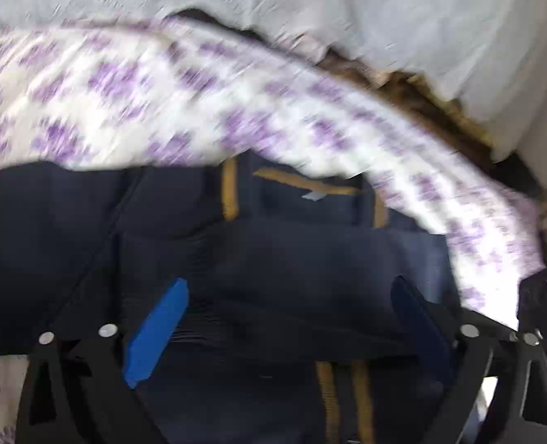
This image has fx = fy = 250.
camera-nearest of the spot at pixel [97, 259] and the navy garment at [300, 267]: The spot at pixel [97, 259].
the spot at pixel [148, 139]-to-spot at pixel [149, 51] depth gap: 3.7 centimeters.
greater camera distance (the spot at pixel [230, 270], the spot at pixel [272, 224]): The spot at pixel [272, 224].
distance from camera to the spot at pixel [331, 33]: 35.3 centimeters.
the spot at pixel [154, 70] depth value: 22.1 centimeters.
